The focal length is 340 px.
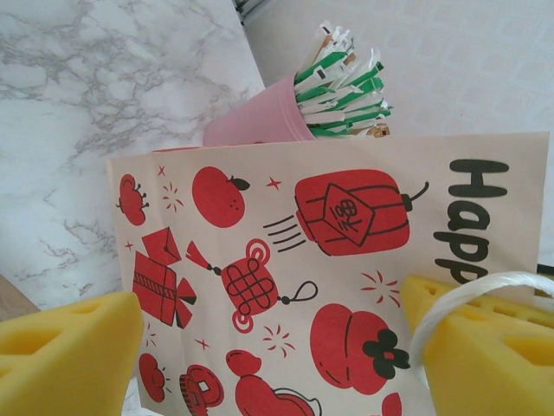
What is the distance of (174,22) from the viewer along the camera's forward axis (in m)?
0.490

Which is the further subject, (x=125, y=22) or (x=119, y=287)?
(x=125, y=22)

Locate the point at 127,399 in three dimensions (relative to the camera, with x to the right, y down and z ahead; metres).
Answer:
(-0.134, 0.175, 0.304)

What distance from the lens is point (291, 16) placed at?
0.652 meters

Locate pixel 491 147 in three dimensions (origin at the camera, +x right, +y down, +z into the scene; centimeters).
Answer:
(7.7, -2.1, 12.1)

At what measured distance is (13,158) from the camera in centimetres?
28.7

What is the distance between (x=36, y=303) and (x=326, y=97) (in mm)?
322

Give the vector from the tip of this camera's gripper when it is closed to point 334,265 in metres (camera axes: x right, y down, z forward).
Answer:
(0.027, -0.001, 0.069)

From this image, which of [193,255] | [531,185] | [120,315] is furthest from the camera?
[193,255]

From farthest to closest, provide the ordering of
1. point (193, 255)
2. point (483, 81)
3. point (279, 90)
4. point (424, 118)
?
1. point (424, 118)
2. point (483, 81)
3. point (279, 90)
4. point (193, 255)

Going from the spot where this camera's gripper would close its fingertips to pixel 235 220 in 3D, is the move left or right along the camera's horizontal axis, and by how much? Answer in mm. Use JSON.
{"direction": "left", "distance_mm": 25}

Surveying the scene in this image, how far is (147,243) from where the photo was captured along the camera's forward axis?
0.790 feet

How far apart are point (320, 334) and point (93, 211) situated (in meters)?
0.260

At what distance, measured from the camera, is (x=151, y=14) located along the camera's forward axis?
457 mm

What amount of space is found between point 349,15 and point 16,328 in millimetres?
663

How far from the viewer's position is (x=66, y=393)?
0.210ft

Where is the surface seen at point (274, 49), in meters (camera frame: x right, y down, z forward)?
(-0.002, -0.319, 0.688)

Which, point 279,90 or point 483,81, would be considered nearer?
point 279,90

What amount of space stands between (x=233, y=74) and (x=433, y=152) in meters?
0.496

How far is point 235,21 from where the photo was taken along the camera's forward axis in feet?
2.018

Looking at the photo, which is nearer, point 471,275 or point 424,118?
point 471,275

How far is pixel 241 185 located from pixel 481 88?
19.43 inches

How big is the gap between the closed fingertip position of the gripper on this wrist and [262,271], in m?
0.096

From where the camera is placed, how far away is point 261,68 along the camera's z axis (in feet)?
2.337

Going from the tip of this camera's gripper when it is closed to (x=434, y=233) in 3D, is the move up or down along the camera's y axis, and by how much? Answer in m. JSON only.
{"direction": "up", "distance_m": 0.019}

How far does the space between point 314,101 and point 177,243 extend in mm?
218

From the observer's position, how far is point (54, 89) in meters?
0.329
